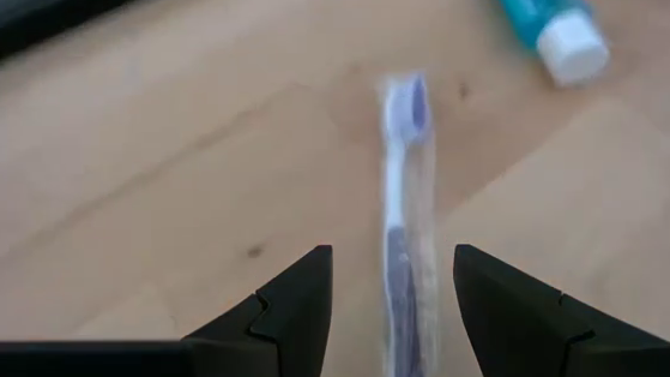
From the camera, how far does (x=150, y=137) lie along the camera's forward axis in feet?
0.561

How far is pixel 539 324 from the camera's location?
63 millimetres

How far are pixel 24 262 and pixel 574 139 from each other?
21.5cm

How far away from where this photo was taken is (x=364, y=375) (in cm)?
11.7

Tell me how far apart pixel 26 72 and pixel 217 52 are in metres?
0.096

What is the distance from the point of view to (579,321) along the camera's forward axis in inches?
2.42

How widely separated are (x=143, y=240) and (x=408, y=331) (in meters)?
0.101

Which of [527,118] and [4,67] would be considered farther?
[4,67]

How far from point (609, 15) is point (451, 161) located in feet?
0.383

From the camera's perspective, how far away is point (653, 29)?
0.171 meters

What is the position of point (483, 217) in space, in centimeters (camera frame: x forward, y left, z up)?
(13.7, -5.4, -1.1)

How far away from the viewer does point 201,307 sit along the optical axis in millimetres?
133

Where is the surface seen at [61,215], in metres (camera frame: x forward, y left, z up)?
(0.156, 0.107, -0.011)

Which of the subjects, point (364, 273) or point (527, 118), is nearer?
point (364, 273)

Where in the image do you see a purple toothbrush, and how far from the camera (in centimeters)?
(403, 229), 13.8 centimeters

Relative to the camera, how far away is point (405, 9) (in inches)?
7.67

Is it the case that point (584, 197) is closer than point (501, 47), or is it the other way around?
point (584, 197)

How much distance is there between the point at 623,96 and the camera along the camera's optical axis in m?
0.155
